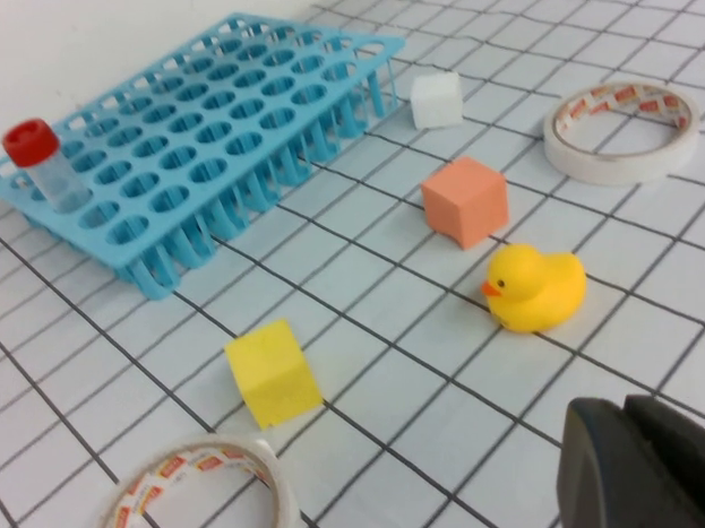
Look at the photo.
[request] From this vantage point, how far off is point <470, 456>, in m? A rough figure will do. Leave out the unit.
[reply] 0.31
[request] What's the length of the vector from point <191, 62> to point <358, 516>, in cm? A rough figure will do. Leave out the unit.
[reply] 44
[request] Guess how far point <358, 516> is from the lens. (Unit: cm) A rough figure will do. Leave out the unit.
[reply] 30
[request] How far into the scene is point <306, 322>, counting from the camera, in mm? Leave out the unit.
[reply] 398
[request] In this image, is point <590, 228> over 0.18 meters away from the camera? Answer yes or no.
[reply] Yes
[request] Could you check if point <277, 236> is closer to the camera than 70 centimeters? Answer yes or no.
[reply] Yes
